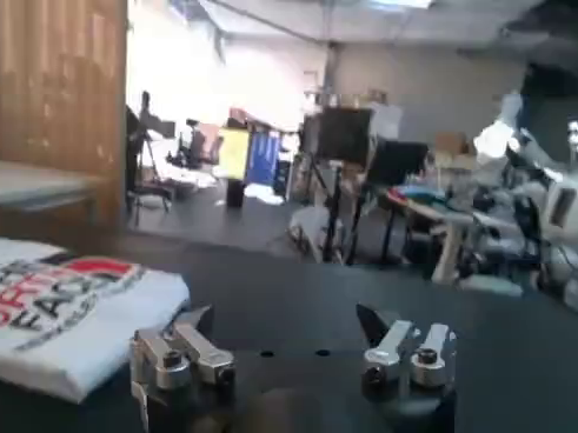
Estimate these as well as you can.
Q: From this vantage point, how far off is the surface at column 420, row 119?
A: Approx. 6226 millimetres
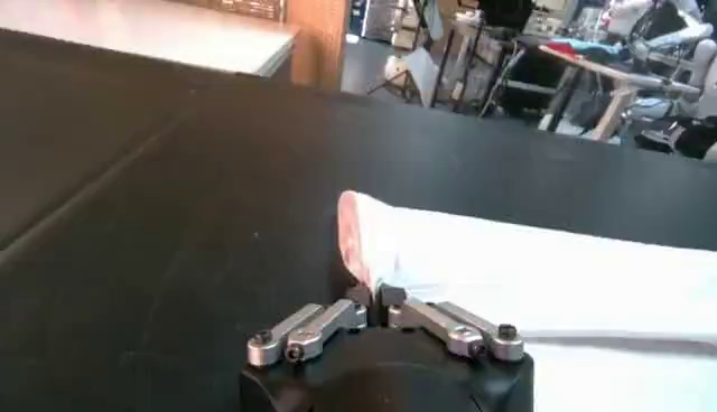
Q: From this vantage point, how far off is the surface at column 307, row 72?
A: Approx. 1063 millimetres
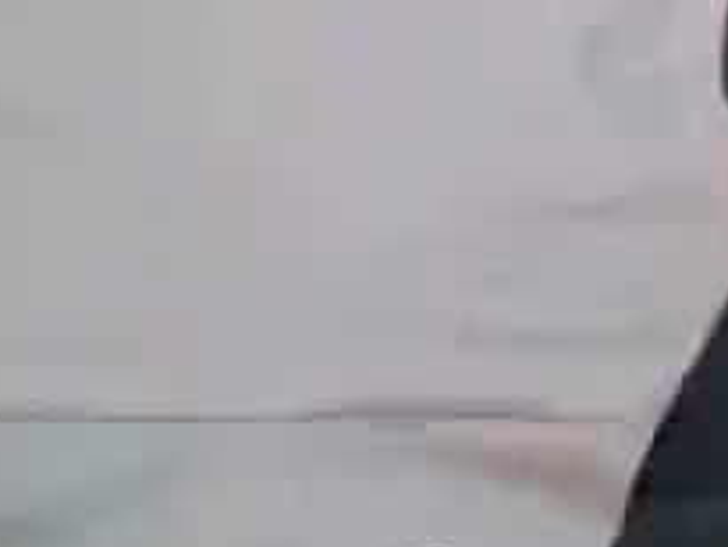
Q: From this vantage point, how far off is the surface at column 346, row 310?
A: Approx. 360 millimetres
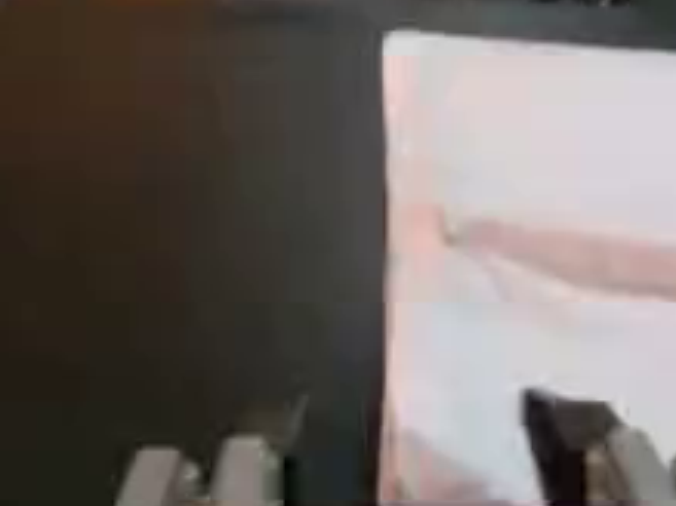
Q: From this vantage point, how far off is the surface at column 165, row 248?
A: Approx. 365 millimetres
